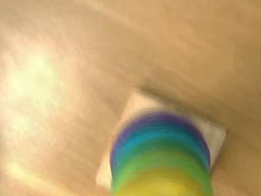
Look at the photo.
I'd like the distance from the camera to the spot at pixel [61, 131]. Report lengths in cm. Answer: 28.2 cm
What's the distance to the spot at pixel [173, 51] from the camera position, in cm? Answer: 26.7 cm
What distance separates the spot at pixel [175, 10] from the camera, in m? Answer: 0.264 m
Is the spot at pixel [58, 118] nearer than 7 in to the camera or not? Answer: No
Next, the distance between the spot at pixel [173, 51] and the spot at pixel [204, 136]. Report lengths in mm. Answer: 75 mm
